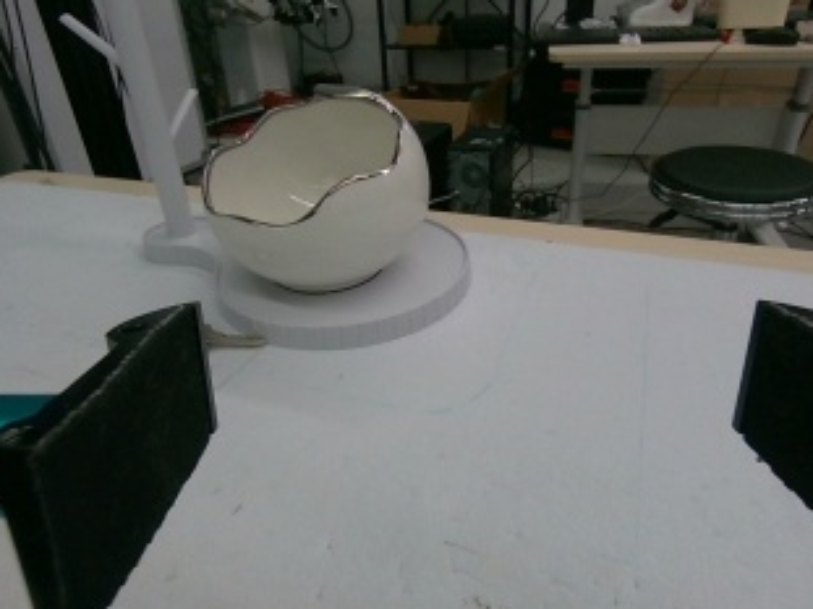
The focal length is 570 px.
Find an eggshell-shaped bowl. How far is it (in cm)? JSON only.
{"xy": [322, 160], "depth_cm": 38.5}
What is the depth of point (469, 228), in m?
0.496
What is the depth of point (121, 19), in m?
0.355
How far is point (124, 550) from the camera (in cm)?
6.7
